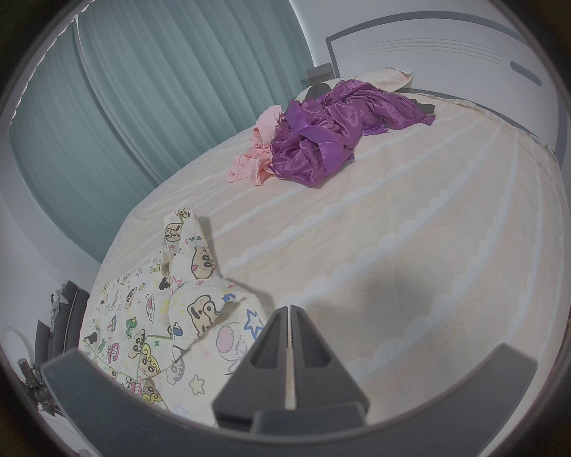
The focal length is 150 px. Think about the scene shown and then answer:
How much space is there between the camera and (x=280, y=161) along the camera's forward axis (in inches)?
10.46

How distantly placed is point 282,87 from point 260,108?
0.308 metres

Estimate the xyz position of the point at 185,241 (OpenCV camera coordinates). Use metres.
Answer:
(-0.144, 0.018, 0.197)

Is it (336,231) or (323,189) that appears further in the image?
(323,189)

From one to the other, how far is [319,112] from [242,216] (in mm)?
251

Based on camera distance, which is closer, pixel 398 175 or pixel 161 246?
pixel 398 175

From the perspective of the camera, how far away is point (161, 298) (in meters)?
0.188

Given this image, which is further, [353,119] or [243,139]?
[243,139]

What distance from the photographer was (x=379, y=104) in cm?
26.1

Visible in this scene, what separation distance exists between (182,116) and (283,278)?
4.847ft

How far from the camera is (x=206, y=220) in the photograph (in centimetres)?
28.7

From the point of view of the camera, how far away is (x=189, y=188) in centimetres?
47.6

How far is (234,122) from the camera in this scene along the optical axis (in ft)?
3.671

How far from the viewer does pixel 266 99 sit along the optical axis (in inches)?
42.62

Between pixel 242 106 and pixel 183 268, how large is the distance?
4.642ft

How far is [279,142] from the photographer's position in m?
0.273

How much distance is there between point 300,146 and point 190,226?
0.719ft

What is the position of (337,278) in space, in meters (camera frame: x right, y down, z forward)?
(0.049, 0.047, 0.135)

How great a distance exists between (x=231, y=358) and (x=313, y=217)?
18.0cm

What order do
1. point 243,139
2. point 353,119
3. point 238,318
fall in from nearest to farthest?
point 238,318
point 353,119
point 243,139

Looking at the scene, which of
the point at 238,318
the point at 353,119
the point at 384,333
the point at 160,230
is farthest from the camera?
the point at 160,230

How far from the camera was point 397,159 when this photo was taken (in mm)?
208

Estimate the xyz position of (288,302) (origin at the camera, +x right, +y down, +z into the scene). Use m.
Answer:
(0.003, 0.070, 0.137)
